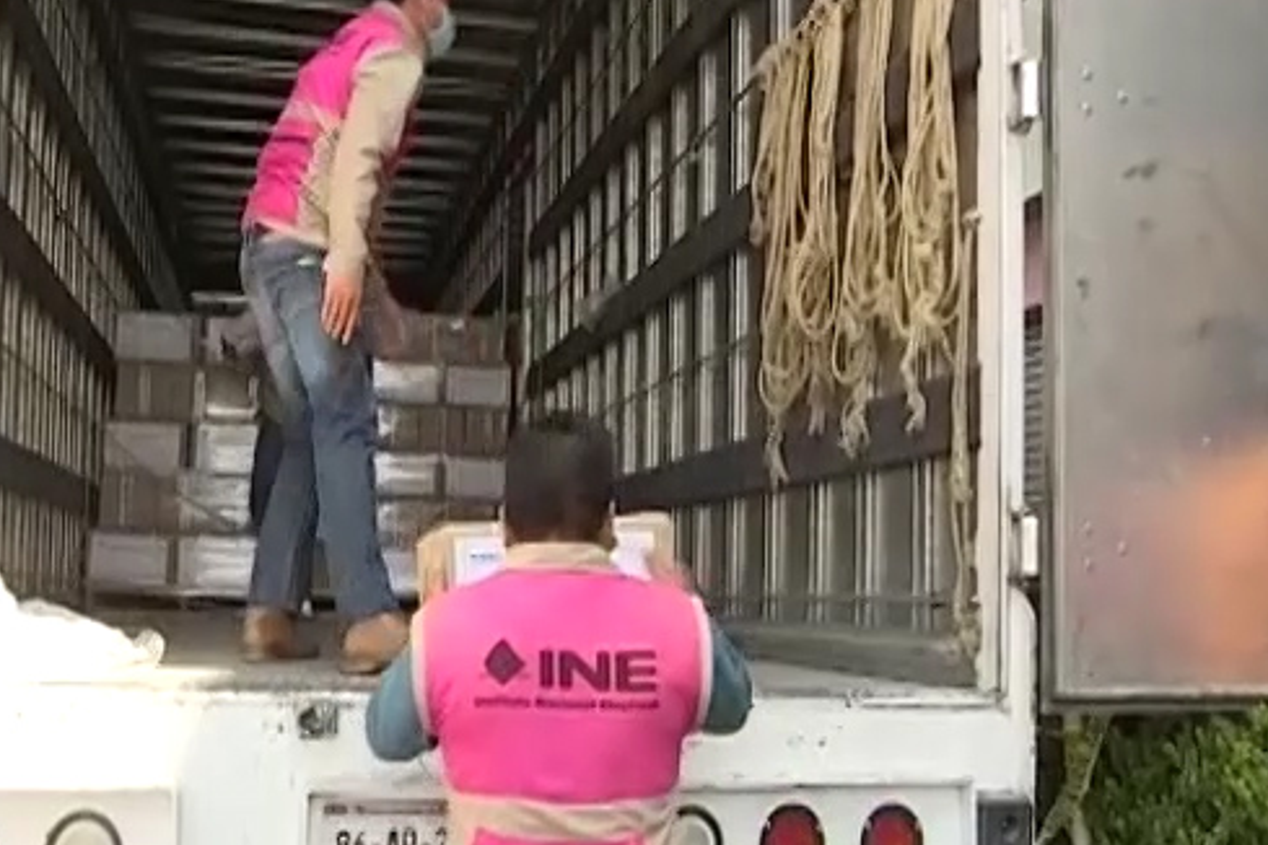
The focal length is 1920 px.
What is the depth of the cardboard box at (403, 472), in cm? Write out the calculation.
Endpoints: (374, 474), (440, 476)
True size: about 31.7 cm
Size in the image = sqrt((440 - 374)^2 + (476 - 474)^2) = 66 px
Distance = focal length * true size / size in the image = 1920 * 31.7 / 66 = 922.2 cm
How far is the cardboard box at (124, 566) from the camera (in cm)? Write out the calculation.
Endpoints: (86, 561), (173, 561)
True size: about 40.0 cm
Size in the image = 173 - 86 = 87 px
Distance = focal length * true size / size in the image = 1920 * 40.0 / 87 = 882.8 cm
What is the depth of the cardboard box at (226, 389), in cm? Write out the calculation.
Endpoints: (194, 392), (258, 392)
True size: about 30.9 cm
Size in the image = 258 - 194 = 64 px
Distance = focal length * true size / size in the image = 1920 * 30.9 / 64 = 927.0 cm
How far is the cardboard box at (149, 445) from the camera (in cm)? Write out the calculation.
Endpoints: (103, 447), (185, 447)
True size: about 38.9 cm
Size in the image = 185 - 103 = 82 px
Distance = focal length * true size / size in the image = 1920 * 38.9 / 82 = 910.8 cm
